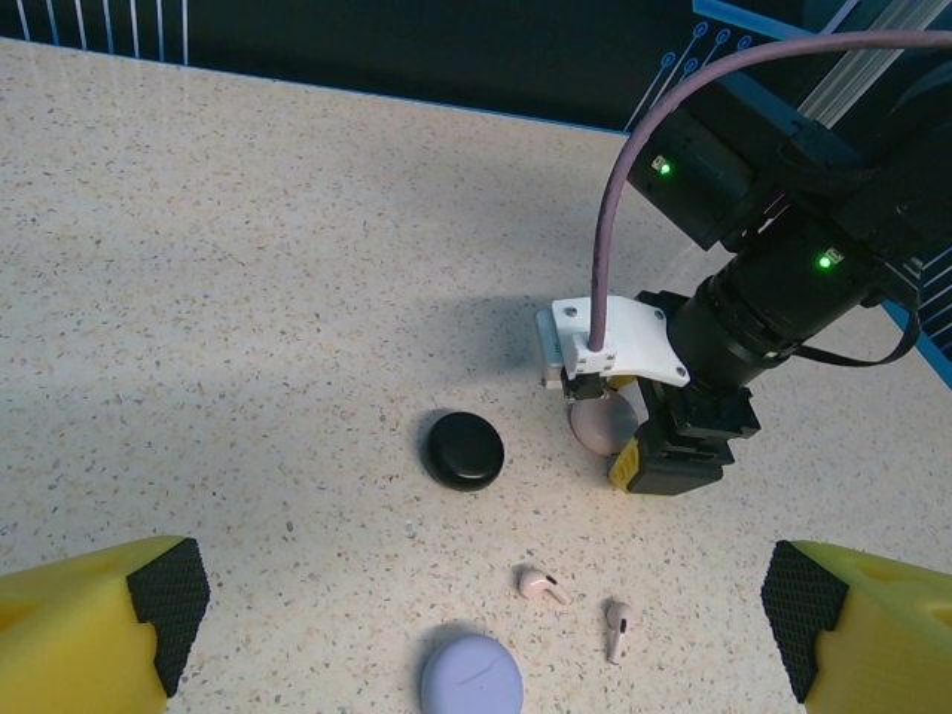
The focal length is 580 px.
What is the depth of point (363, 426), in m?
0.347
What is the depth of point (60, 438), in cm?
28.3
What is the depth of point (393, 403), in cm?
36.4
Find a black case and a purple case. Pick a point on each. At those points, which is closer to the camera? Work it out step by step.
Black case: pixel (463, 451), depth ≈ 34.0 cm
Purple case: pixel (472, 680), depth ≈ 26.8 cm
Comparison: 26.8 < 34.0
Answer: purple case
